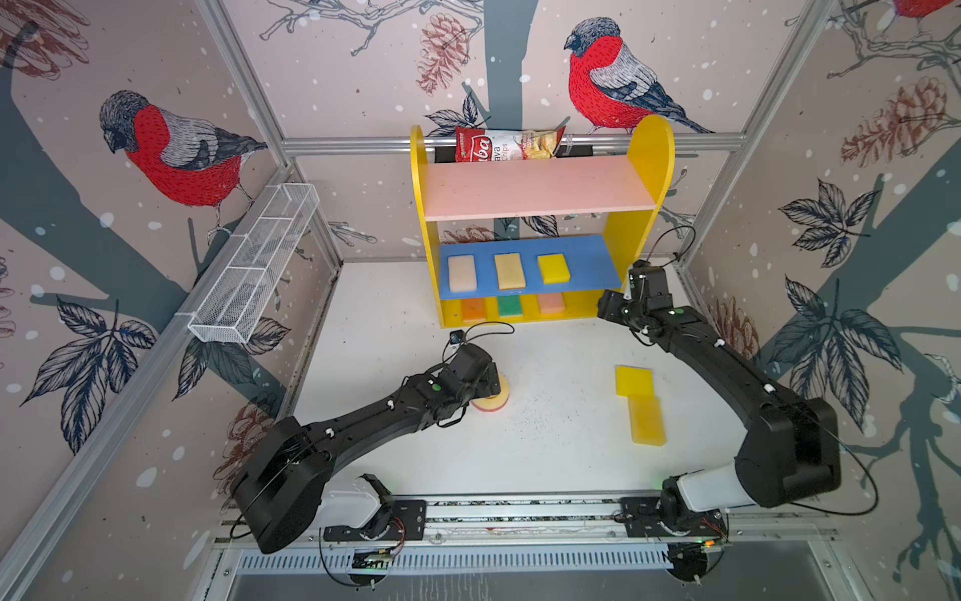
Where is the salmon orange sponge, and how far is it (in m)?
(550, 303), 1.067 m
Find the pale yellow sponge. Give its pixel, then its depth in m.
(511, 274), 0.980 m
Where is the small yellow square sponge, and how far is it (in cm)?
(554, 268), 98.5 cm
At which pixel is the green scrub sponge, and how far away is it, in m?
(508, 306), 1.078 m
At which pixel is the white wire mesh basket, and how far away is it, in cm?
(237, 302), 72.5 cm
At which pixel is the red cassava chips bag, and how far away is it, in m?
(472, 144), 0.879 m
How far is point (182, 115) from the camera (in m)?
0.674
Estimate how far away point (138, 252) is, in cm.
59.3
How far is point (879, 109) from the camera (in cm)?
61.9
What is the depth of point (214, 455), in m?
0.739
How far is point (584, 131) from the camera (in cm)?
95.4
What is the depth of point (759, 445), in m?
0.440
